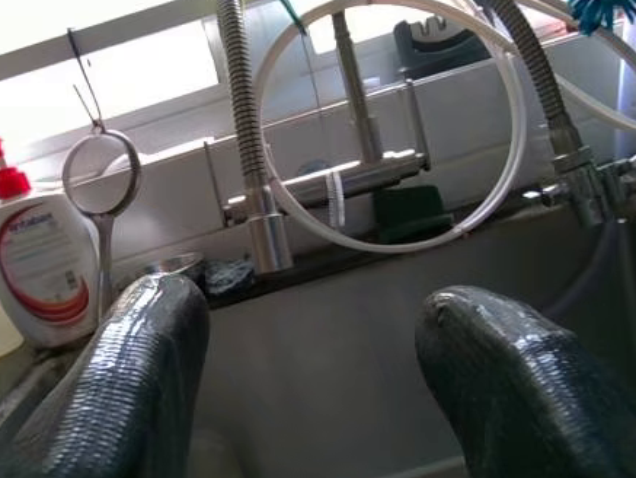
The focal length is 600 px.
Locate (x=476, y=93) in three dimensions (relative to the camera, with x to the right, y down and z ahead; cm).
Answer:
(14.8, -13.6, 56.1)

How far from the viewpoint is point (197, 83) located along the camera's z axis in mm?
618

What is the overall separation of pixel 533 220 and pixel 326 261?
185 mm

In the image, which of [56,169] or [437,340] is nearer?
[437,340]

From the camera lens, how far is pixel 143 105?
0.588 m

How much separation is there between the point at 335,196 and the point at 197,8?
228 mm

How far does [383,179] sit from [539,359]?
1.492 ft

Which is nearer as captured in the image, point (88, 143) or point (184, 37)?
point (88, 143)

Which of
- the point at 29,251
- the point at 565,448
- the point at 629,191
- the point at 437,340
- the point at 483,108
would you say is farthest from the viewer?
the point at 483,108

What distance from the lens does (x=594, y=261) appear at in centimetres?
53.6

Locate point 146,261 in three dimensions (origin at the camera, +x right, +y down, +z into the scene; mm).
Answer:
(-168, 21, 555)

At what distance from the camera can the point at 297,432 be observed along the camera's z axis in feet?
1.778

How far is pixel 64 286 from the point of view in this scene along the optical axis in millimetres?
494

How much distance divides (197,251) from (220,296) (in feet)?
0.235

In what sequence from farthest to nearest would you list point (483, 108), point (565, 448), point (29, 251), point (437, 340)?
point (483, 108), point (29, 251), point (437, 340), point (565, 448)

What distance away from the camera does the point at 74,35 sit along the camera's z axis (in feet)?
1.763

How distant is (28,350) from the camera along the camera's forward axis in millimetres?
510

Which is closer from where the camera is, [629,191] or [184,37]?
[629,191]

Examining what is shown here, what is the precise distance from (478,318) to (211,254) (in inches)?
19.05

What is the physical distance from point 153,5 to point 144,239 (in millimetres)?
219

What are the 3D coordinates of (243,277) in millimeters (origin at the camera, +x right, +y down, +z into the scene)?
(-65, 33, 503)

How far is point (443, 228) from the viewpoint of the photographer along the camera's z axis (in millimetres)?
516

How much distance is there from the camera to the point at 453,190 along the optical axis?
571mm
